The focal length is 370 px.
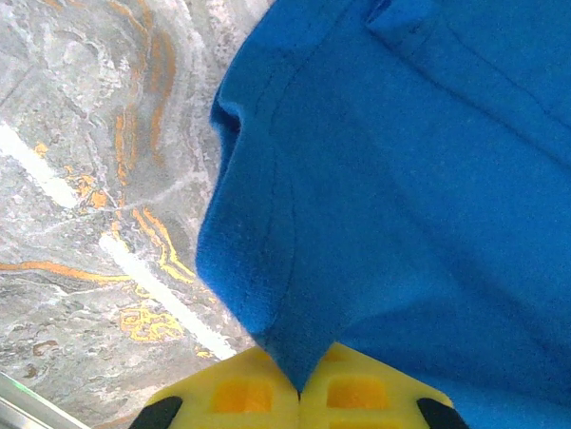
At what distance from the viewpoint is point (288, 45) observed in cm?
12.2

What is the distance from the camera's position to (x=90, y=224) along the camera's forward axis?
0.128m

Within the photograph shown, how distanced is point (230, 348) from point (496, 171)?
138 mm

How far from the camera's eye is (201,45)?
11.6 cm

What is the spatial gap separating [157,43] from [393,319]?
0.450 ft

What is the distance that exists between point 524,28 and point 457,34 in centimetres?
3.0

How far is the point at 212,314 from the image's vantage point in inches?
6.03

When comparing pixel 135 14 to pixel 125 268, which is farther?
pixel 125 268

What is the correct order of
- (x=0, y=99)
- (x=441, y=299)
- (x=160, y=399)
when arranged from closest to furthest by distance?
(x=160, y=399)
(x=0, y=99)
(x=441, y=299)

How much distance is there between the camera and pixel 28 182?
4.69 inches

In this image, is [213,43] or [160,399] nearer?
[160,399]

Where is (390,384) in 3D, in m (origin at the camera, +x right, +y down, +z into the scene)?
(0.019, 0.031, 0.066)

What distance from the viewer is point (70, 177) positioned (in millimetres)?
121

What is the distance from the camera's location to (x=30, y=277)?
130 mm

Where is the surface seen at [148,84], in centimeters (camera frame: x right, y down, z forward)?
(-4.3, -4.1, 11.7)

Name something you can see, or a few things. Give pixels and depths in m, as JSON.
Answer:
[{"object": "cloth", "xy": [412, 181], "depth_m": 0.151}]

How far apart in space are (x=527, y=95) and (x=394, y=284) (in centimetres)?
9.6

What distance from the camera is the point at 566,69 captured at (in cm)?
15.0
